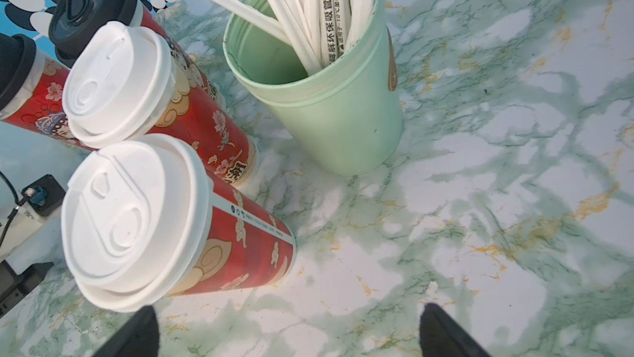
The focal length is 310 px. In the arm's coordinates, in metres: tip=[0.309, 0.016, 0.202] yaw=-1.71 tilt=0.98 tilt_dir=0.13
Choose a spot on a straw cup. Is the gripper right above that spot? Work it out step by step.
Straw cup: at (323, 112)
Going straight down, the gripper lands at: (367, 318)
Gap right in the picture ≈ 0.000 m
Gap up in the picture ≈ 0.112 m
Picture right, in the arm's axes = (cos(yaw), sin(yaw)) = (cos(-1.71), sin(-1.71)) = (-0.139, -0.990)
Picture up, in the arm's axes = (-sin(yaw), cos(yaw)) = (0.990, -0.139)
Move = gap right × picture right + gap up × picture up = 0.000 × (-0.139, -0.990) + 0.112 × (0.990, -0.139) = (0.111, -0.016) m
New position = tip + move = (0.309, 0.016) + (0.111, -0.016) = (0.420, 0.000) m
Distance to move = √(0.111² + (-0.016)²) = 0.112 m
Lined up (within 0.02 m)? 0.112 ≥ 0.02, so no
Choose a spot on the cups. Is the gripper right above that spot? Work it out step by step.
Cups: at (240, 249)
Going straight down, the gripper lands at: (367, 318)
Gap right in the picture ≈ -0.055 m
Gap up in the picture ≈ 0.035 m
Picture right, in the arm's axes = (cos(yaw), sin(yaw)) = (cos(-1.71), sin(-1.71)) = (-0.139, -0.990)
Picture up, in the arm's axes = (-sin(yaw), cos(yaw)) = (0.990, -0.139)
Move = gap right × picture right + gap up × picture up = -0.055 × (-0.139, -0.990) + 0.035 × (0.990, -0.139) = (0.042, 0.050) m
New position = tip + move = (0.309, 0.016) + (0.042, 0.050) = (0.351, 0.066) m
Distance to move = √(0.042² + 0.050²) = 0.065 m
Lined up (within 0.02 m)? 0.065 ≥ 0.02, so no
